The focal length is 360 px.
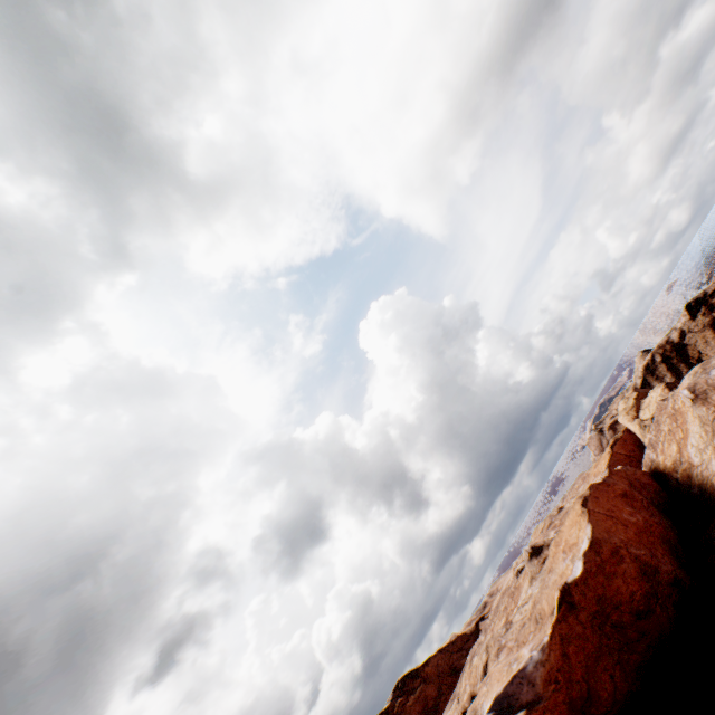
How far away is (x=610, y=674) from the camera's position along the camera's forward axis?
23.3m

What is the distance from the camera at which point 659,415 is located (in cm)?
4297

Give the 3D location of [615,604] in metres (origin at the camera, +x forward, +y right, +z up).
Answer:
(25.25, 18.19, -17.48)

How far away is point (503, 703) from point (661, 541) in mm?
19870

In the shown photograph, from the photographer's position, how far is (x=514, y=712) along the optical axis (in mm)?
21297

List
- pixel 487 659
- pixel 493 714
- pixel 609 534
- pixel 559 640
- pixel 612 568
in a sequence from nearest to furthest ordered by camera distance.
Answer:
1. pixel 493 714
2. pixel 559 640
3. pixel 612 568
4. pixel 609 534
5. pixel 487 659

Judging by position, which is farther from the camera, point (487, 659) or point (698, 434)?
point (698, 434)

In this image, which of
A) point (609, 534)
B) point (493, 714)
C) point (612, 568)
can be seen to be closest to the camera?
point (493, 714)

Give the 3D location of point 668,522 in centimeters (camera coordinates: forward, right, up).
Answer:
(3494, 3041, -1610)

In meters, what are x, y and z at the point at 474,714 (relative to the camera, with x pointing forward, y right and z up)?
(23.92, 7.81, -23.88)

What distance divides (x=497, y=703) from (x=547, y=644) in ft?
15.5

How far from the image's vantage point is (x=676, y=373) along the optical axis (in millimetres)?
61031

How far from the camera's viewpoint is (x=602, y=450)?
72.7 m

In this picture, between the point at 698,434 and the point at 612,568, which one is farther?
the point at 698,434

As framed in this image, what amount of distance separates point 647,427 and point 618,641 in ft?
121

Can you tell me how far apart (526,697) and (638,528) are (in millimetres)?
17034

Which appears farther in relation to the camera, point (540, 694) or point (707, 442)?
point (707, 442)

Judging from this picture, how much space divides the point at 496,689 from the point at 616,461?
43.6 metres

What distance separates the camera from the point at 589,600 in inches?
989

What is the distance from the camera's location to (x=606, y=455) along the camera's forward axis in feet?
186

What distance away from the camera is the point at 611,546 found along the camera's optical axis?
2711cm

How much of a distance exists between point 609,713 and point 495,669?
6728 mm

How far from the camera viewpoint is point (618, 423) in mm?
69125
